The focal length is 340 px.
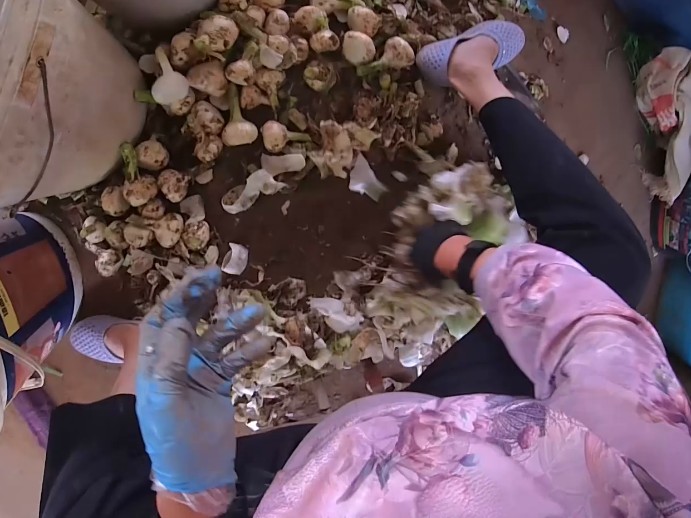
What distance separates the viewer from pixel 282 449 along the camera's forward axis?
13.86 inches

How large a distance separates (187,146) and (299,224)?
0.220 metres

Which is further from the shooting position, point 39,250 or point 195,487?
point 39,250

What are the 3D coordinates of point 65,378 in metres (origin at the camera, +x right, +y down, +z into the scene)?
(-0.592, 0.253, 0.515)

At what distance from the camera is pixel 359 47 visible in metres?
0.442

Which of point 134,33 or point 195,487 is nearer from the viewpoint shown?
point 195,487

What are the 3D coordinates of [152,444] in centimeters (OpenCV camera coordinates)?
(-10.9, 10.9, 15.4)

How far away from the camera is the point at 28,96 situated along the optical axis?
0.139 meters

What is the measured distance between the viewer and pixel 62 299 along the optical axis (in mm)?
397

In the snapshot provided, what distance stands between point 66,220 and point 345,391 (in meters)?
0.631

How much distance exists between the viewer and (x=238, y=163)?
0.491 metres

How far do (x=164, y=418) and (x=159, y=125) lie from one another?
459 millimetres

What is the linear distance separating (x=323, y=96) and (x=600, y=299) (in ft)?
1.506

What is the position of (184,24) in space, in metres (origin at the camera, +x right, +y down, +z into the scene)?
(-0.222, -0.367, 0.387)

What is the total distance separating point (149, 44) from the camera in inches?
15.50

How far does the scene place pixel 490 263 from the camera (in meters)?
0.335

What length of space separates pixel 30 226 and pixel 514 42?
87.9cm

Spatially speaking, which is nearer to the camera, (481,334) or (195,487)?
(195,487)

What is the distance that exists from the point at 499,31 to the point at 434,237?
0.391 m

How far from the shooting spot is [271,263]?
1.842 feet

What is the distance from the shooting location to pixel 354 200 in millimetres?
563
